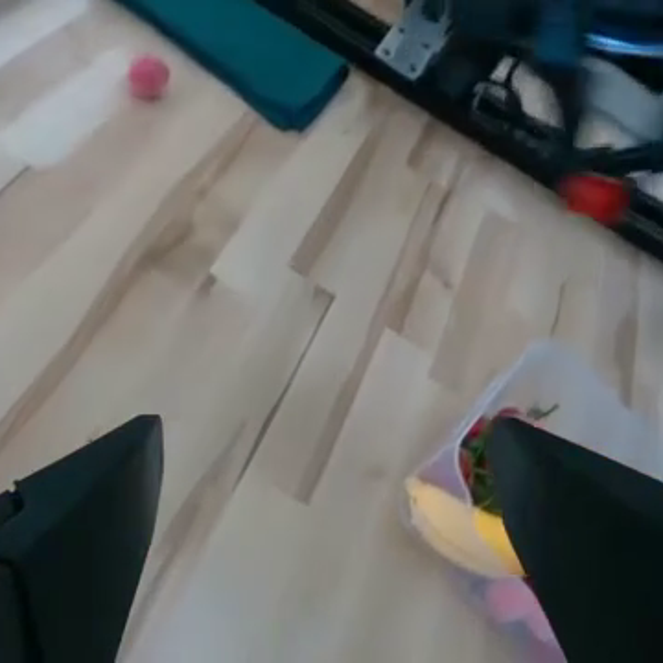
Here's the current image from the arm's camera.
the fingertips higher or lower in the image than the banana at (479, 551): higher
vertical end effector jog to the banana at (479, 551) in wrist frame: down: 17.9 cm
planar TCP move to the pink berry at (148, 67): left: 11.0 cm and up: 9.6 cm
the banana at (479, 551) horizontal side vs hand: right
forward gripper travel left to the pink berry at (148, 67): 41.3 cm
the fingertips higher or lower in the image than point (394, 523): higher
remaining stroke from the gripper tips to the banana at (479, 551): 18.6 cm
